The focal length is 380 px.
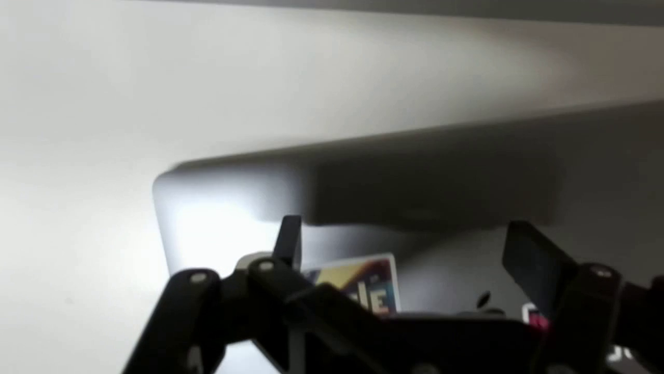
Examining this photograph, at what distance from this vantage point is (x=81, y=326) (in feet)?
0.669

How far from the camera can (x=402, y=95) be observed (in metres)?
0.188

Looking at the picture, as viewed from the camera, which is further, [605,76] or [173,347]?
[605,76]

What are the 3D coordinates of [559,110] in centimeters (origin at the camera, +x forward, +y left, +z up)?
(19.0, -11.3, 3.9)

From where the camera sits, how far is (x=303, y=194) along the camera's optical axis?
7.52 inches

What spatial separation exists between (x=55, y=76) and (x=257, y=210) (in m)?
0.116

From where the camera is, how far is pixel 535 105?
0.189 meters

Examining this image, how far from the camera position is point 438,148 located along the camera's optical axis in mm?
189

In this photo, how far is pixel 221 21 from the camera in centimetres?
18.1

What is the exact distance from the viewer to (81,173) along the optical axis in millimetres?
192

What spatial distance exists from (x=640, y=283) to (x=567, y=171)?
0.239 feet

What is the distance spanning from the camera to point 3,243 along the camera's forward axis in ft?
0.646

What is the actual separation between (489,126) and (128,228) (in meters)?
0.190

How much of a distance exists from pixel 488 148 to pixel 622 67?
0.076 metres

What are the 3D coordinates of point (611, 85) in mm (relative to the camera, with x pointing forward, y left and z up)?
(189, -137, 51)

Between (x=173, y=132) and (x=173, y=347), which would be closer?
(x=173, y=347)

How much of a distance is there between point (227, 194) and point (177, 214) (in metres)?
0.028

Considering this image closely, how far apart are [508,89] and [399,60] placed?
2.19 inches

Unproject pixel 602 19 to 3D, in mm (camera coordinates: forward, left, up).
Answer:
(183, -129, 81)

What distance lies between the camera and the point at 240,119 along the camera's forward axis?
188 mm
